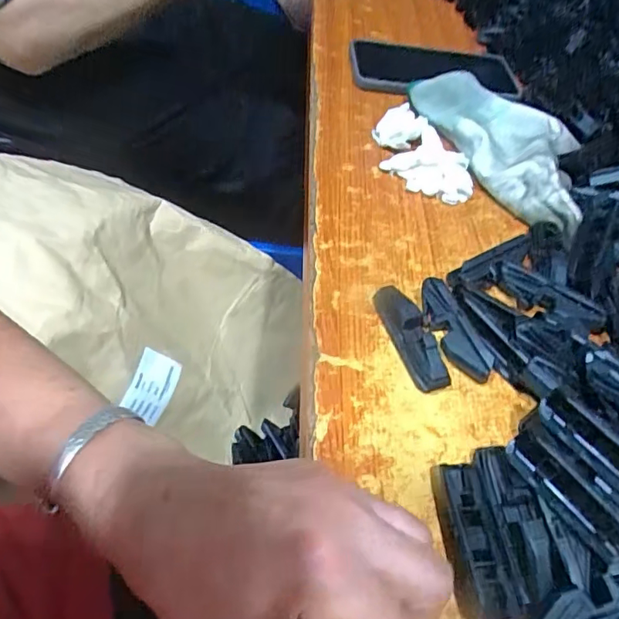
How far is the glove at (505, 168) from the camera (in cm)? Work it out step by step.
Edges: (420, 80), (569, 243)
Physical size ≈ 18.3 cm
Size in the image = √((569 − 420)² + (243 − 80)²) = 221 px
Focal length ≈ 530 px
Depth = focal length × physical size ÷ size in the image = 530 × 18.3 ÷ 221 = 43.9 cm
